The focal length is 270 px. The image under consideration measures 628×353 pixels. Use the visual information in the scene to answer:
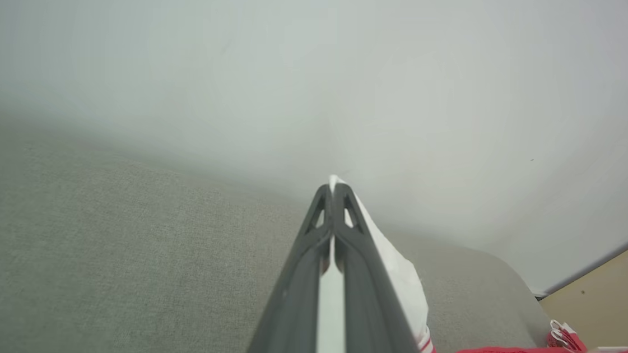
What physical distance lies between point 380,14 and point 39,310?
0.453 m

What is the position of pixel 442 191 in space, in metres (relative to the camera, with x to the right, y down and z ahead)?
(0.293, 0.035, 0.601)

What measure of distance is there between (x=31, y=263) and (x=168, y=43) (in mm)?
281

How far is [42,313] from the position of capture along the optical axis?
0.174 metres

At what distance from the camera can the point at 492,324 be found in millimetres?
388

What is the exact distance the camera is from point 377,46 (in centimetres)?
39.1

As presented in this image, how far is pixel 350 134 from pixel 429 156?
0.584 feet

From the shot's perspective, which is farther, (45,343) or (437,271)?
(437,271)

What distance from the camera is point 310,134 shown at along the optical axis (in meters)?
0.463

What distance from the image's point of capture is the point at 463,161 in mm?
551

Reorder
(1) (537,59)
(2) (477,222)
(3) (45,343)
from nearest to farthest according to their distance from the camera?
(3) (45,343) < (1) (537,59) < (2) (477,222)

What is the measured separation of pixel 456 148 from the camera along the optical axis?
1.730ft

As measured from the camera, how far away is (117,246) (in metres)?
0.232

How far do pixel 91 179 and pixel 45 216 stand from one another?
61mm

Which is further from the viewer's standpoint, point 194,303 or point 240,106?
point 240,106

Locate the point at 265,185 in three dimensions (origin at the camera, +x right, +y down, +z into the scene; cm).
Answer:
(-9.0, 1.7, 51.4)

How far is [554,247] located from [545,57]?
75.6cm

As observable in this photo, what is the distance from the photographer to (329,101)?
431 mm

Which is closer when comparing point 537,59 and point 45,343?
point 45,343

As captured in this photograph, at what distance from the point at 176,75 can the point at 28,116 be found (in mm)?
214

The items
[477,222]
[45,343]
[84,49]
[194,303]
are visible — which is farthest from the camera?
[477,222]

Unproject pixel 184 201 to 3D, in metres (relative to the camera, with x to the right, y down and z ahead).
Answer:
(-0.144, 0.029, 0.308)

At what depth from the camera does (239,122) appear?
0.431 metres
